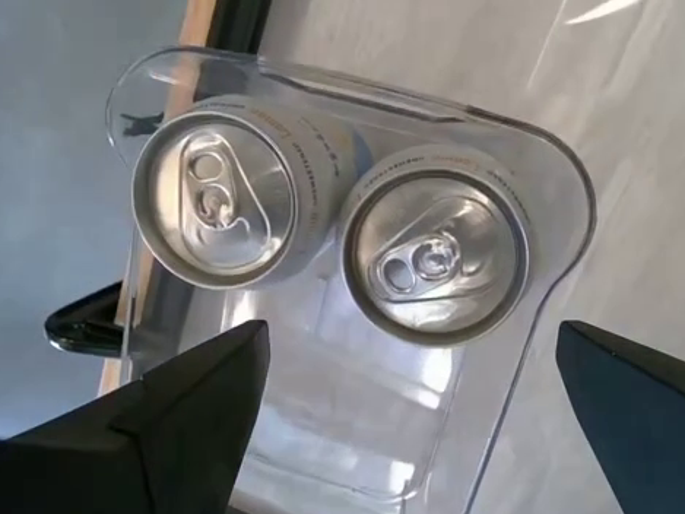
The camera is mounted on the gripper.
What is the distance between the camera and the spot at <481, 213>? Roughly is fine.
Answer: 13 centimeters
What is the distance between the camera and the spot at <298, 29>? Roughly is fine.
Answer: 25 centimeters
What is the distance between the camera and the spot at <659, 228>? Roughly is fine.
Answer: 23 centimeters
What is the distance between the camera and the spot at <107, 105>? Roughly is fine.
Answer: 29 centimeters
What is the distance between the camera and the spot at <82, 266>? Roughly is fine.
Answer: 32 centimeters
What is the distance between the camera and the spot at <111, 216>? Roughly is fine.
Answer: 31 centimeters
